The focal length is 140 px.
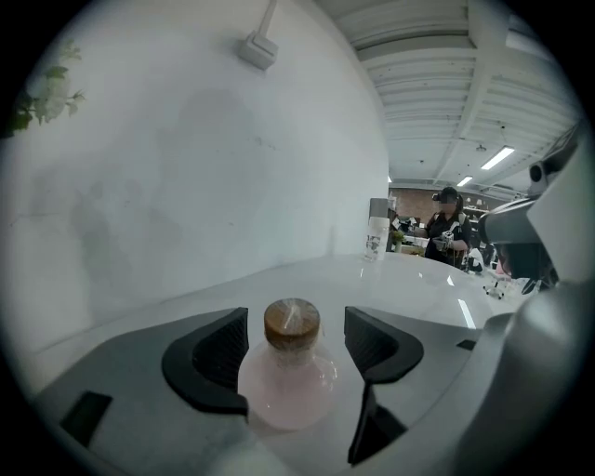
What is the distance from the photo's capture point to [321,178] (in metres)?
0.488

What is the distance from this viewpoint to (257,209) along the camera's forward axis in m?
0.318

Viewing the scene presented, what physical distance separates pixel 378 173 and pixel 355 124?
0.698 meters

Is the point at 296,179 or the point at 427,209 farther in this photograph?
the point at 427,209

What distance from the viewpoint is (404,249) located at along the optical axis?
300.2 cm

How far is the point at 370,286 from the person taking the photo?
10.57 inches

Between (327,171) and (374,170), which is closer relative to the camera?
(327,171)

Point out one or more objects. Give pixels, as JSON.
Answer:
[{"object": "small bottle", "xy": [289, 371]}]

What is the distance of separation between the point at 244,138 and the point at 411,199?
6944 millimetres

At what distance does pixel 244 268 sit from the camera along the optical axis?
0.315m

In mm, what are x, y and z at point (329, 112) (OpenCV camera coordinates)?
(134, -530, 467)

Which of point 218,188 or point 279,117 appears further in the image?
point 279,117

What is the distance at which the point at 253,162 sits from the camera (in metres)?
0.286

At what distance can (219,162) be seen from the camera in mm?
233

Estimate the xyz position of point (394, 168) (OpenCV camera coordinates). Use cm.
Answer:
(348.1, -250.9, 415.4)

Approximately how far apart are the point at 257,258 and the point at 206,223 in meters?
0.146

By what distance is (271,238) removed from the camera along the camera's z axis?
0.361m

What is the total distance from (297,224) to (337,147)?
0.424m
